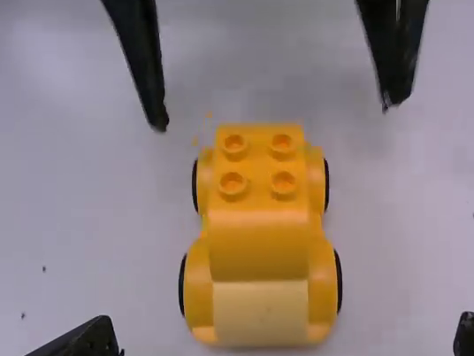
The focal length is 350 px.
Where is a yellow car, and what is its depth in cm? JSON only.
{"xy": [258, 239], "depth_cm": 10.9}
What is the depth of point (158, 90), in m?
0.12
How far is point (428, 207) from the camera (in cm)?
18.1
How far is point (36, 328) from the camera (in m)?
0.14
